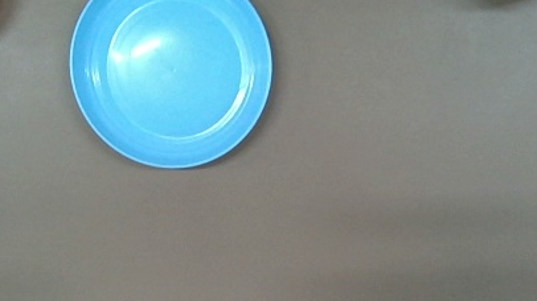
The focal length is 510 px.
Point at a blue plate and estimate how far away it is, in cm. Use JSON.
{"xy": [169, 42], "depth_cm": 51.4}
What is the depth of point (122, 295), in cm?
57.1
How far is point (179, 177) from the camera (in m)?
0.546
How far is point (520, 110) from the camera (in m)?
0.533
